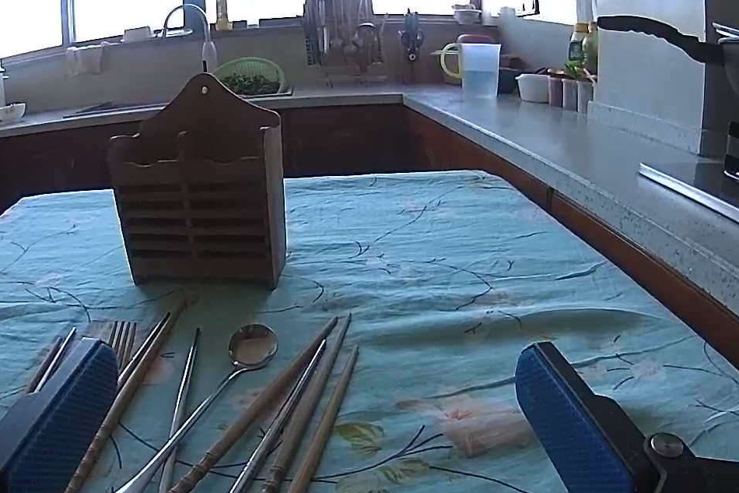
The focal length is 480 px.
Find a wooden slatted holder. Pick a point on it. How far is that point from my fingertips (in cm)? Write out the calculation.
Where the fingertips would meet: pixel (316, 335), depth ≈ 12.9 cm
Wooden slatted holder: pixel (199, 208), depth ≈ 37.9 cm
Forward = object depth − fingertip depth = 37.9 − 12.9 = 25.0 cm
Right of the fingertips ≈ -9.2 cm
Down from the fingertips ≈ -3.2 cm
Total distance = √(forward² + right² + down²) = √(25.0² + (-9.2)² + (-3.2)²) = 26.8 cm
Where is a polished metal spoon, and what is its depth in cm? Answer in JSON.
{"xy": [253, 346], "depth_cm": 29.9}
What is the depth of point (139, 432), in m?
0.230
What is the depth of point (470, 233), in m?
0.474
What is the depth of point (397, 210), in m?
0.551
